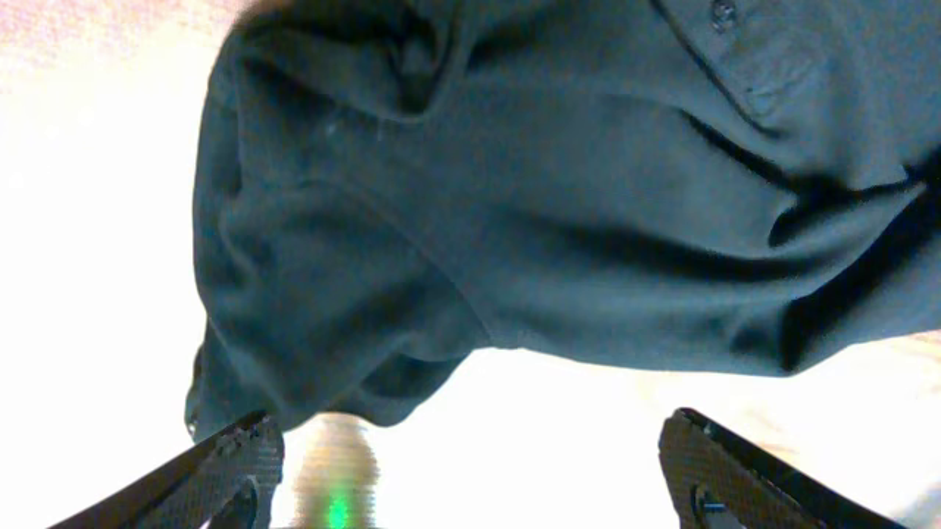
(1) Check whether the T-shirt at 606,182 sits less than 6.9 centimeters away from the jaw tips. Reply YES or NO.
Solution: NO.
